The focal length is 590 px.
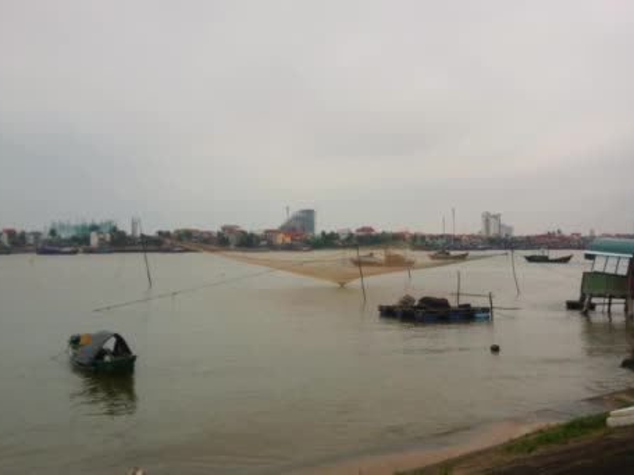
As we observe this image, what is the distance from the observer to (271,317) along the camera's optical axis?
2748 centimetres

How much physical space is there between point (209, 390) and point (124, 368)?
2708 millimetres

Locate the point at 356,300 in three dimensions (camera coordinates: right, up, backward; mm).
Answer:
(2327, -3703, -34138)

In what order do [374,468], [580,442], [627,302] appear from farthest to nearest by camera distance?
[627,302], [374,468], [580,442]

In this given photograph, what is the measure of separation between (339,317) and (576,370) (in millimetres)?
13454

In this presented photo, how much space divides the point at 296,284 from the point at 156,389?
37.7m

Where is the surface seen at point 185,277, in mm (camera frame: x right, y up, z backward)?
(-14097, -4303, -64484)

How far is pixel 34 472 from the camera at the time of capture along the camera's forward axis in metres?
8.88

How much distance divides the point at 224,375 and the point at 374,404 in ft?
15.4

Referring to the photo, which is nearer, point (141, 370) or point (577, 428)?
point (577, 428)

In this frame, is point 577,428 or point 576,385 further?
point 576,385

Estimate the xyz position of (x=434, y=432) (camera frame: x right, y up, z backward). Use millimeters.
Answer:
(1967, -3273, -9703)

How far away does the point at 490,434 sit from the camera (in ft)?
30.7

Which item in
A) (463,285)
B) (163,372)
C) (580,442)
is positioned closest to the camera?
(580,442)

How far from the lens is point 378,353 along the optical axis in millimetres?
17177

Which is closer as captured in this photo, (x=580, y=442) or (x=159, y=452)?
(x=580, y=442)

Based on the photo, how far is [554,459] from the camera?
619 cm

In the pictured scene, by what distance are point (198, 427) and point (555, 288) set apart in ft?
127

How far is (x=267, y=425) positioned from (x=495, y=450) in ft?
14.4

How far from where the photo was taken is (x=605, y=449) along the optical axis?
6.01 meters

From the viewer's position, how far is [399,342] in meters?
18.9

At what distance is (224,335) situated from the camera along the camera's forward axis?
21827mm

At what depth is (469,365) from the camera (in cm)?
1500
